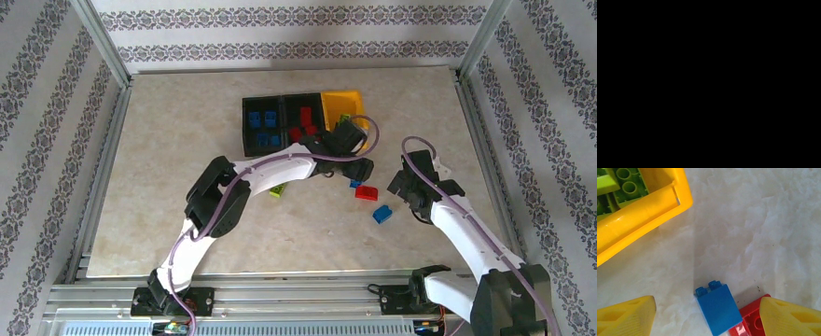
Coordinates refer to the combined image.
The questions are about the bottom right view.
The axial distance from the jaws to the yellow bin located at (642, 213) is 5 cm.
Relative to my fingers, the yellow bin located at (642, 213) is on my left.
